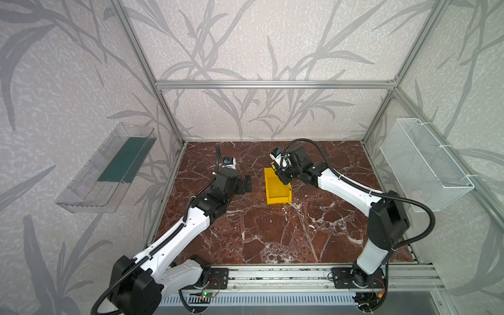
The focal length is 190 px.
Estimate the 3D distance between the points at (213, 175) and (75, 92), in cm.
48.9
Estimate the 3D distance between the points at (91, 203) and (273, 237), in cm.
68.1
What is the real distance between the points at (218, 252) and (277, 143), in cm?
70.1
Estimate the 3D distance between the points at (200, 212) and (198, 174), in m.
0.581
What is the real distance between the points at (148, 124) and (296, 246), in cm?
90.5
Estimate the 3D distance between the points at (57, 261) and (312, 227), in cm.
86.9
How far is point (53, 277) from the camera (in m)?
0.527
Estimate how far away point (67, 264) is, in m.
0.563
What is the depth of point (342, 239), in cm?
85.7
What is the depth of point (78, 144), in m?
0.591
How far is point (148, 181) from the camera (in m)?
0.946
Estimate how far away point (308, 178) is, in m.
0.631
